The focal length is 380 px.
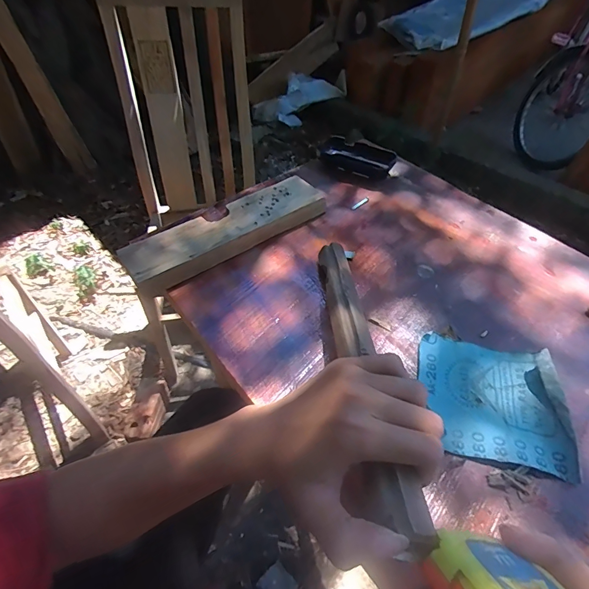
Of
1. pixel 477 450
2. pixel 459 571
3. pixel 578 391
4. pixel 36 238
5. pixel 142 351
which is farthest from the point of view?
pixel 36 238

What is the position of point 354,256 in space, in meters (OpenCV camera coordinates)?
(0.067, -0.043, 0.425)

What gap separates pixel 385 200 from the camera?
1.647ft

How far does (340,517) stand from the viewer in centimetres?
19.7

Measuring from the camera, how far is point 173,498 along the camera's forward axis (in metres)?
0.30

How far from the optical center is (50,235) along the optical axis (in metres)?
2.03

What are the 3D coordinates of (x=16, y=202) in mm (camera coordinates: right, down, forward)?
(-1722, -569, 2334)

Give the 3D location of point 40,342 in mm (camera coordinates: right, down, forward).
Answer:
(-981, 185, 1452)

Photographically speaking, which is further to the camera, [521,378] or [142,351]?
[142,351]

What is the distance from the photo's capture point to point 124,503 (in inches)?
11.64

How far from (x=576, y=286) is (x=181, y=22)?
1.20 m

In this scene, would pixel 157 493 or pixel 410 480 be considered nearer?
pixel 410 480

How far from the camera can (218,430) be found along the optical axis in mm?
291

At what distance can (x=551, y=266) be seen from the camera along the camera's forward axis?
42.0 centimetres

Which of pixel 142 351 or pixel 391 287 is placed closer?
pixel 391 287

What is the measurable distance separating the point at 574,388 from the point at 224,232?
14.40 inches

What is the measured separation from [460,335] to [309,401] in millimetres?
189

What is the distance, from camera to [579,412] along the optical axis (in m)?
0.31

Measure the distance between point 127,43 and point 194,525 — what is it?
1352 mm

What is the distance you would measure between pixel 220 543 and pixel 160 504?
89.7 cm

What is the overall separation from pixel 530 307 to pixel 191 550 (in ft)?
1.68

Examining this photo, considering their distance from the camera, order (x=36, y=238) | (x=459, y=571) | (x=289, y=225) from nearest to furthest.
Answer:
(x=459, y=571) → (x=289, y=225) → (x=36, y=238)

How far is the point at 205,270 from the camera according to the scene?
0.42 m
